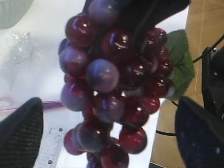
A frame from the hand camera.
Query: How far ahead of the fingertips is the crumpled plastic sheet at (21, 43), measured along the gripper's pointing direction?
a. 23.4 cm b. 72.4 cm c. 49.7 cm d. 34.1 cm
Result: d
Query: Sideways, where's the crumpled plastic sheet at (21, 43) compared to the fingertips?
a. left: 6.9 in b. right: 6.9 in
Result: a
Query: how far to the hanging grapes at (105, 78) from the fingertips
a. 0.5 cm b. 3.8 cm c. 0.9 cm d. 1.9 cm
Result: d
